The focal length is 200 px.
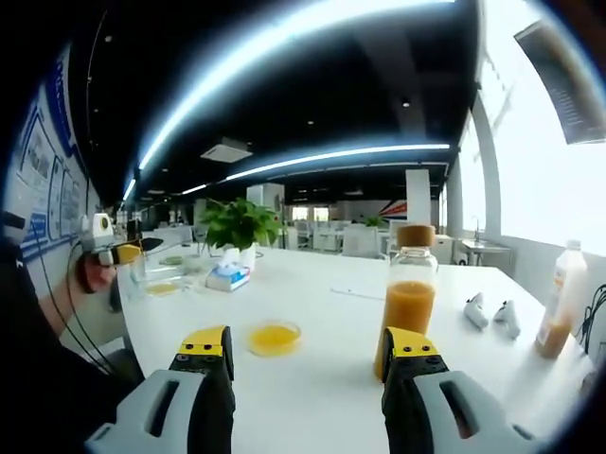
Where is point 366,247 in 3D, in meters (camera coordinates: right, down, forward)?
(0.816, 0.218, 2.902)

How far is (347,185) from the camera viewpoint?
521.9 cm

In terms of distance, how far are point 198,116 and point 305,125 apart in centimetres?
191.0

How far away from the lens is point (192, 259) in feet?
2.475

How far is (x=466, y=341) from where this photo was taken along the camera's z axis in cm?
25.9

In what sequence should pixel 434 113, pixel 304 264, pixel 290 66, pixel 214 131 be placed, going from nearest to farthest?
pixel 304 264 < pixel 290 66 < pixel 434 113 < pixel 214 131

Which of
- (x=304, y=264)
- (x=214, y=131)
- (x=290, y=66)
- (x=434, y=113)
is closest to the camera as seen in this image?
(x=304, y=264)

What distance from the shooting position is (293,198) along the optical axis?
548.4 cm

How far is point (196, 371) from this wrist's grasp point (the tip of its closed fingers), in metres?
0.092

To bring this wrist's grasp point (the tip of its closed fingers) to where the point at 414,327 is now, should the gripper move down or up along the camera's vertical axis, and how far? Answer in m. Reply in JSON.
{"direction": "down", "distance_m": 0.065}

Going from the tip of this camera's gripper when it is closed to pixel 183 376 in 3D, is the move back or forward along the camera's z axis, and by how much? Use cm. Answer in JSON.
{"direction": "back", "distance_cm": 7.9}

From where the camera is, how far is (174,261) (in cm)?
89.1

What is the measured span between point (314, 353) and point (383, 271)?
0.611 m

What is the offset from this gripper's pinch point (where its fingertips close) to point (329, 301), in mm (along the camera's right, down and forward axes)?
(37, 137, 413)

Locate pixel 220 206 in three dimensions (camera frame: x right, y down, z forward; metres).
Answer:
(-0.387, -0.110, 0.780)

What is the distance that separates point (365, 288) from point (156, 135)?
4.378 metres

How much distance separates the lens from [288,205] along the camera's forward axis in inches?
215.42

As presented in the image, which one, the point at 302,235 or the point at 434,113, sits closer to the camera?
the point at 434,113

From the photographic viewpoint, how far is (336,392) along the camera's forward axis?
0.198m

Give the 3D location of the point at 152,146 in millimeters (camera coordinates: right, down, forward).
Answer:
(-3434, -1874, 3009)

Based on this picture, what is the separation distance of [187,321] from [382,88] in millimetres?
3081

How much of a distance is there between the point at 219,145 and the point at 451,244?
451.3 centimetres

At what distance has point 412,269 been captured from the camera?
212 millimetres

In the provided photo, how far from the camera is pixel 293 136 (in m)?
3.655

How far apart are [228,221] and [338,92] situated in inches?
102.80

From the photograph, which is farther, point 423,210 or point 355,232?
point 423,210

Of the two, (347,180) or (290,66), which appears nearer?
(290,66)
